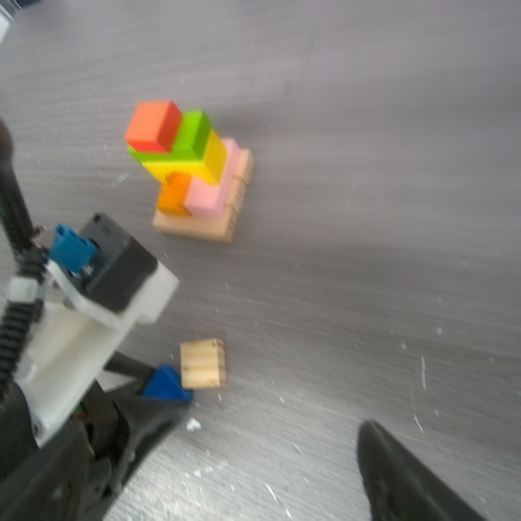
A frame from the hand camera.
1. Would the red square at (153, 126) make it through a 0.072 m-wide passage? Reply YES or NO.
YES
